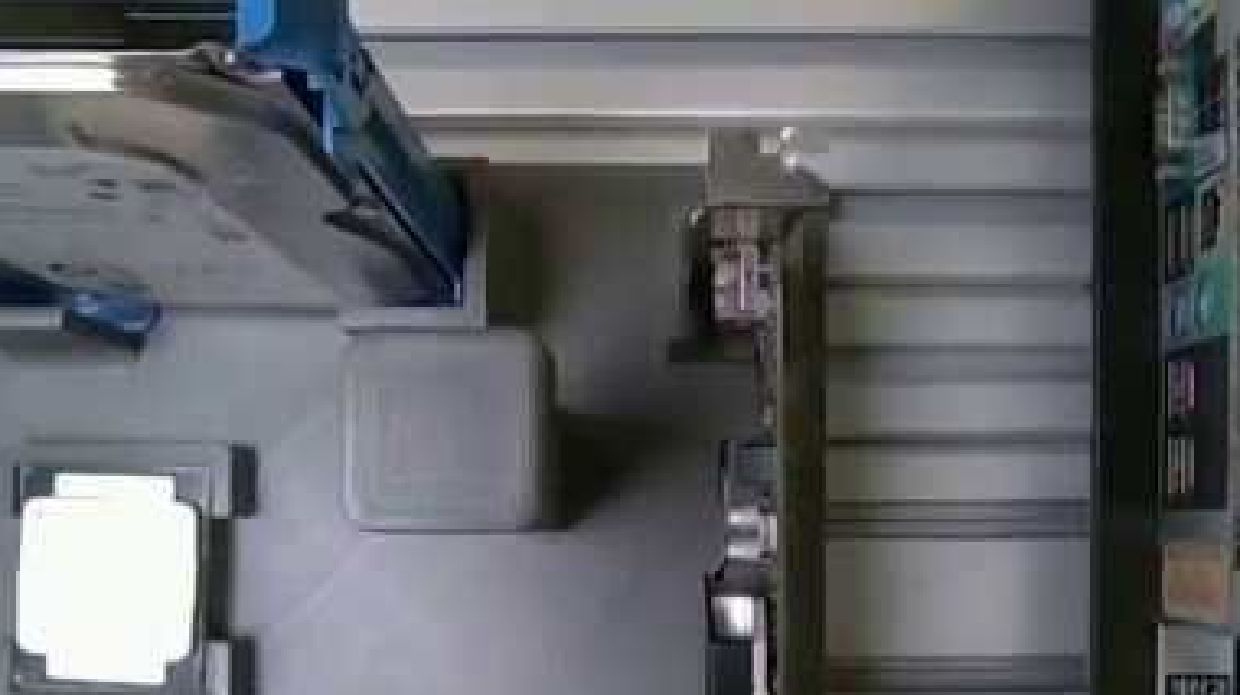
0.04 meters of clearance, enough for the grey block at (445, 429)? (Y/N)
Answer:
Y
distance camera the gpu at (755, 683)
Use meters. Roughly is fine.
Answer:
0.24
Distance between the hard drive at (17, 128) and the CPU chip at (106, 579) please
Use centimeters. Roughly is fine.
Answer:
14
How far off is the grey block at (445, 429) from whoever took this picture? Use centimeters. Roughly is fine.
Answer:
18
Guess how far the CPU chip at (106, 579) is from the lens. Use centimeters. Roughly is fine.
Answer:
30
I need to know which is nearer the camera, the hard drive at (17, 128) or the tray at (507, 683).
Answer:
hard drive
